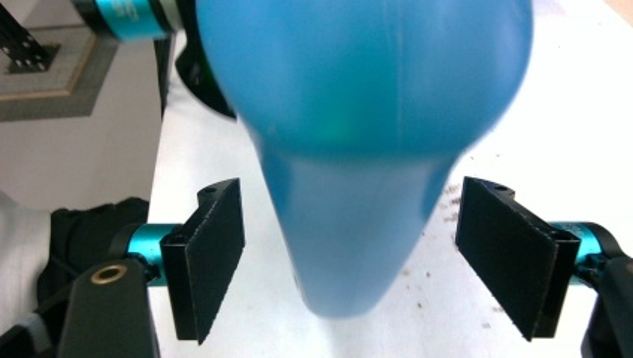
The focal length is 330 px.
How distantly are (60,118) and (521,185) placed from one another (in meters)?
1.49

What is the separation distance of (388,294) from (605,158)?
0.715 feet

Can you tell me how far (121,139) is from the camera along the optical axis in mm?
1139

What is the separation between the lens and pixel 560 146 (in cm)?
27.4

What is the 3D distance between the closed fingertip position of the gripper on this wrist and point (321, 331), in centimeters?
13.1

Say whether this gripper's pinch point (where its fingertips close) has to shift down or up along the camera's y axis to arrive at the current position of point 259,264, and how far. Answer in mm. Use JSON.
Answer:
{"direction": "down", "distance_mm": 55}

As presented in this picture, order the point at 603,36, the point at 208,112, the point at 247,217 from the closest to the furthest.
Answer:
the point at 247,217 < the point at 208,112 < the point at 603,36

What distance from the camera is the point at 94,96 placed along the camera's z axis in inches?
49.87

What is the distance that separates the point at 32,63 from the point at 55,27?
31.0 cm

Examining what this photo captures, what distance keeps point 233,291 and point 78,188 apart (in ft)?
3.57

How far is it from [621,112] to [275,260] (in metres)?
0.33

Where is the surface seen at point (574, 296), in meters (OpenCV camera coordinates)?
(0.169, 0.077, 0.211)

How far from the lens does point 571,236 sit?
0.06m

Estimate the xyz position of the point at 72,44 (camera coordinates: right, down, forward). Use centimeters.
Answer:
(-105.1, -58.2, 138.9)

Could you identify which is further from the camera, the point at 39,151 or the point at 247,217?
the point at 39,151

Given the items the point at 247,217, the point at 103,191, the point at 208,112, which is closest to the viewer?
the point at 247,217

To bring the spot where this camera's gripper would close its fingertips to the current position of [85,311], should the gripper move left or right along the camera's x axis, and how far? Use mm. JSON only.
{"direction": "left", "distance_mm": 46}

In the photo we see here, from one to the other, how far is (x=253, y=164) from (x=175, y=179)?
0.07 metres

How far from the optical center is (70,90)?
1.28 meters

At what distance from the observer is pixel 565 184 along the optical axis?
255 millimetres

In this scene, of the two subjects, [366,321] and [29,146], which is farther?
[29,146]

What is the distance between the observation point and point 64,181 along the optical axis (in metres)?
1.06

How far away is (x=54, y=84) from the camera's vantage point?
1.26 m

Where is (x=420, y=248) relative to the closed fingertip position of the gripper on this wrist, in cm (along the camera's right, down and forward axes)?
(6.6, 4.3, 12.0)

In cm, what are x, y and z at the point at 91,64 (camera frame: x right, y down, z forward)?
(-95.0, -48.3, 136.5)

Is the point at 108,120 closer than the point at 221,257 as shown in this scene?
No

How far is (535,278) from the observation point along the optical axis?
0.221 ft
